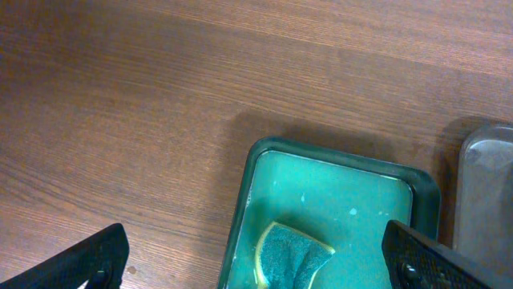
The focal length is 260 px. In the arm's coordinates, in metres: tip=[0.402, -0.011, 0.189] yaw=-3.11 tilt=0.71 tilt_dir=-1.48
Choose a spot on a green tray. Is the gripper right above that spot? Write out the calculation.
Green tray: at (301, 164)
Where the gripper would land: (264, 221)
Gap right in the picture ≈ 0.042 m
Gap up in the picture ≈ 0.062 m
Picture right, in the arm's axes = (cos(yaw), sin(yaw)) = (cos(-3.11), sin(-3.11)) = (-1.000, -0.032)
Picture up, in the arm's axes = (-sin(yaw), cos(yaw)) = (0.032, -1.000)
Move = gap right × picture right + gap up × picture up = 0.042 × (-1.000, -0.032) + 0.062 × (0.032, -1.000) = (-0.040, -0.063) m
New position = tip + move = (0.402, -0.011) + (-0.040, -0.063) = (0.362, -0.074) m
Length of the move = √((-0.040)² + (-0.063)²) = 0.075 m
Lined up (within 0.02 m)? 0.075 ≥ 0.02, so no
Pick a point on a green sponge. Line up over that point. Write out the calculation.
Green sponge: at (292, 255)
Where the gripper would land: (264, 221)
Gap right in the picture ≈ 0.028 m
Gap up in the picture ≈ -0.031 m
Picture right, in the arm's axes = (cos(yaw), sin(yaw)) = (cos(-3.11), sin(-3.11)) = (-1.000, -0.032)
Picture up, in the arm's axes = (-sin(yaw), cos(yaw)) = (0.032, -1.000)
Move = gap right × picture right + gap up × picture up = 0.028 × (-1.000, -0.032) + (-0.031) × (0.032, -1.000) = (-0.029, 0.030) m
New position = tip + move = (0.402, -0.011) + (-0.029, 0.030) = (0.373, 0.019) m
Length of the move = √((-0.029)² + 0.030²) = 0.042 m
Lined up already (within 0.02 m)? 0.042 ≥ 0.02, so no
